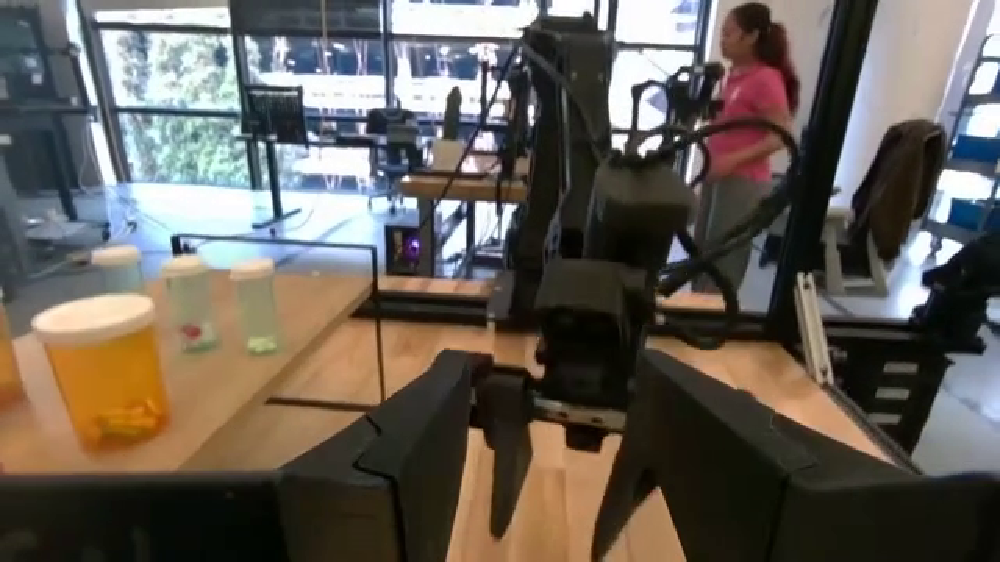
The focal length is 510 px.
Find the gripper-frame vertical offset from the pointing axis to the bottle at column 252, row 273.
Down by 4.8 centimetres.
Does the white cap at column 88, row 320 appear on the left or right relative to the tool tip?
Left.
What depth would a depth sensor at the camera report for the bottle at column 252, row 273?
Approximately 32.3 centimetres.
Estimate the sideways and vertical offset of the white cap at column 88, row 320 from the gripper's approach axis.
Left by 19.9 centimetres, down by 3.7 centimetres.
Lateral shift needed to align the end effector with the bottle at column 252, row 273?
Left by 17.3 centimetres.
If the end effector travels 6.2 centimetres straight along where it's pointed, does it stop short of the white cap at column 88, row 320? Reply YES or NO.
YES.
